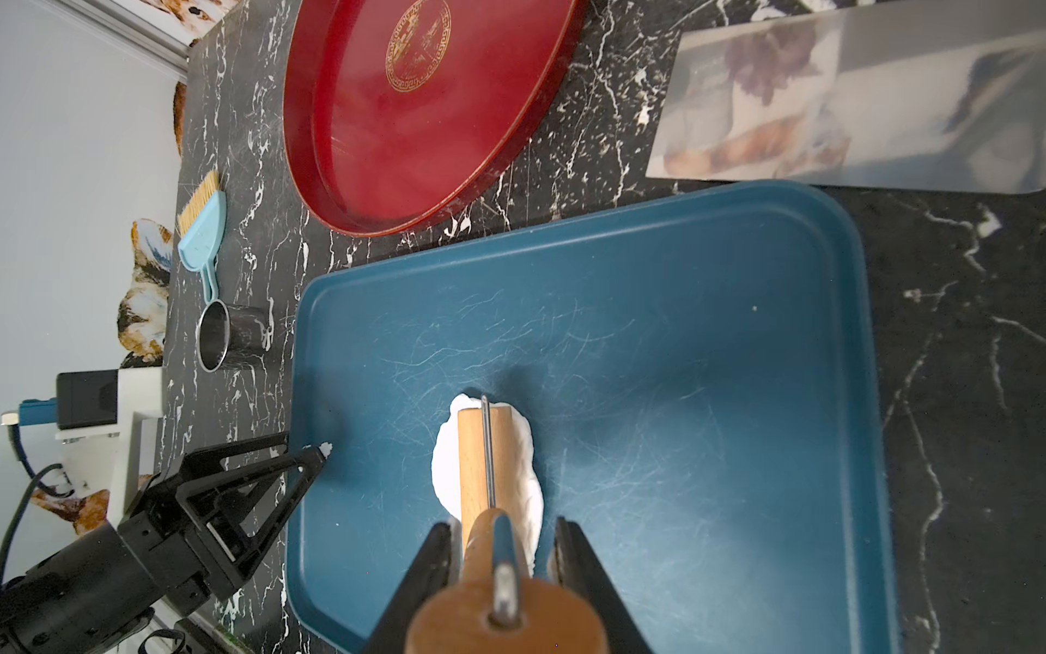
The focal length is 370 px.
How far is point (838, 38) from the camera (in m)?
0.161
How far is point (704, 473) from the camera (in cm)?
16.9
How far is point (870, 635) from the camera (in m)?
0.138
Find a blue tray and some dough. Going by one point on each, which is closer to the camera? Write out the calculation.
Blue tray: pixel (666, 325), depth ≈ 18.3 cm
Dough: pixel (444, 455), depth ≈ 21.9 cm
Depths: 18.3 < 21.9
Closer to the camera: blue tray
